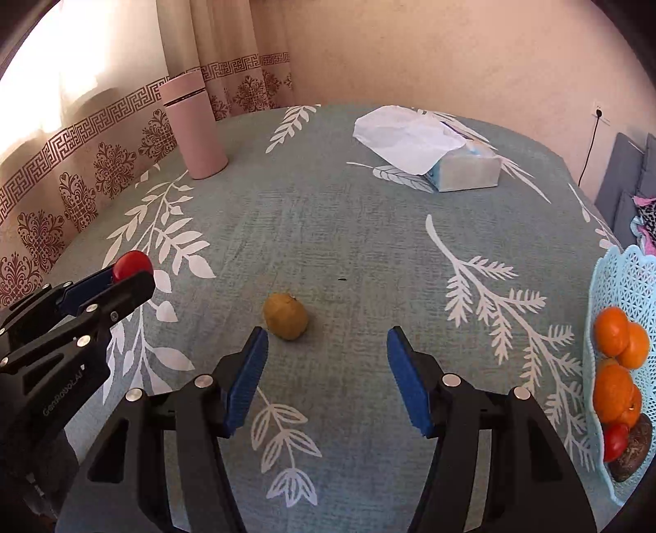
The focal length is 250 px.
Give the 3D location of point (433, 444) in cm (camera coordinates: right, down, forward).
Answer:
(5.8, 9.5, 10.3)

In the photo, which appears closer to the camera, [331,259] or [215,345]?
[215,345]

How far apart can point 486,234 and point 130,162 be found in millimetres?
661

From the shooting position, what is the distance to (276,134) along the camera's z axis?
374 millimetres

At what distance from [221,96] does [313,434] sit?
74.2 cm

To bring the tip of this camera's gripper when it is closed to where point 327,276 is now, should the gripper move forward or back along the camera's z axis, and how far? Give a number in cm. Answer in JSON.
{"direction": "forward", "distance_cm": 5.7}

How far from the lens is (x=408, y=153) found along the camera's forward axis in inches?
9.01

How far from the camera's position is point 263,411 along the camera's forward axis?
0.13 m

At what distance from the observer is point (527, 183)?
246 millimetres

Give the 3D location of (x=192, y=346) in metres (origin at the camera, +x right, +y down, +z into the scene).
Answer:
(-0.094, 0.055, 0.157)

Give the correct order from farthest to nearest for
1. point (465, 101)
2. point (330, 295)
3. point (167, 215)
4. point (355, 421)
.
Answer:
point (465, 101) → point (167, 215) → point (330, 295) → point (355, 421)

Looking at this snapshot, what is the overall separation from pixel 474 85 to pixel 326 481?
122.6 cm

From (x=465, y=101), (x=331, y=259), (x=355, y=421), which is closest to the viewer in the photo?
(x=355, y=421)

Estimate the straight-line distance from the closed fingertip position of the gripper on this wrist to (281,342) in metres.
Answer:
0.04

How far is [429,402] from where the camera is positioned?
0.07m

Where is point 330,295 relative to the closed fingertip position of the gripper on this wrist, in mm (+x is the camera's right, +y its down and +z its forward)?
(3, -18, 46)

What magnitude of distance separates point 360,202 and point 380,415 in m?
0.18

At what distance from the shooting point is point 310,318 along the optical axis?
165 millimetres

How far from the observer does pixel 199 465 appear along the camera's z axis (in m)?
0.04

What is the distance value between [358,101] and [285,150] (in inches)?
32.71

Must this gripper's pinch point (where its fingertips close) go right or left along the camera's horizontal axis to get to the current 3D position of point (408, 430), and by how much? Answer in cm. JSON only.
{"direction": "right", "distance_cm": 4.4}

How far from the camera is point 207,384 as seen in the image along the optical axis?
0.236ft

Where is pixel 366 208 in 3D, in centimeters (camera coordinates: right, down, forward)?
(3.9, -5.6, 22.9)

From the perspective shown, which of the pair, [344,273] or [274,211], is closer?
[344,273]

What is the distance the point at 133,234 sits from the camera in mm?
250

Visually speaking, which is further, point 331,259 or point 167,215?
point 167,215

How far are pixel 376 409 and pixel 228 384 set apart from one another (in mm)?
86
